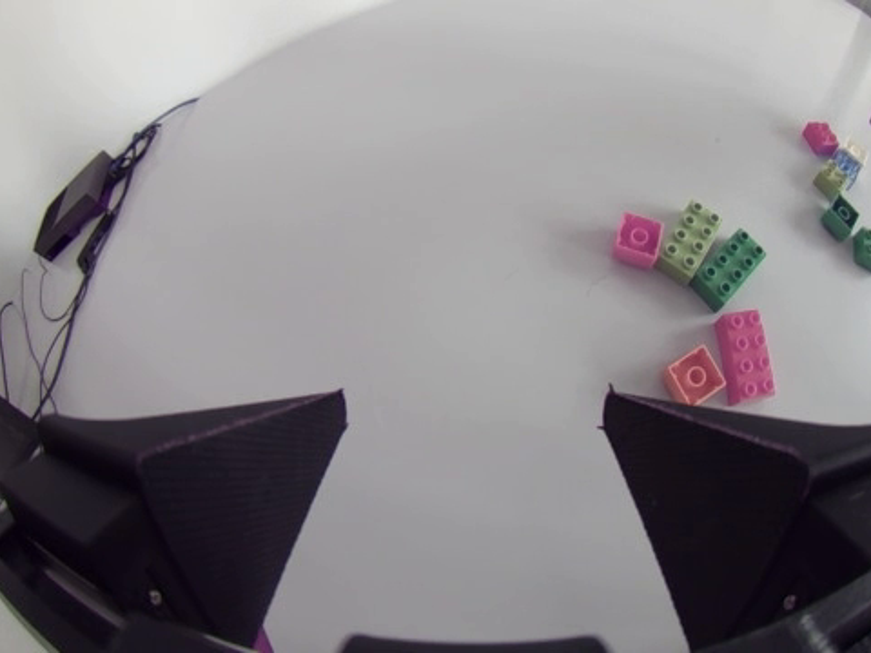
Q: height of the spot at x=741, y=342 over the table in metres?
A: 0.018
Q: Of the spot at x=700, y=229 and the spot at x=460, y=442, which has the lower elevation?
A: spot at x=460, y=442
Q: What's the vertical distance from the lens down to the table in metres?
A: 0.277
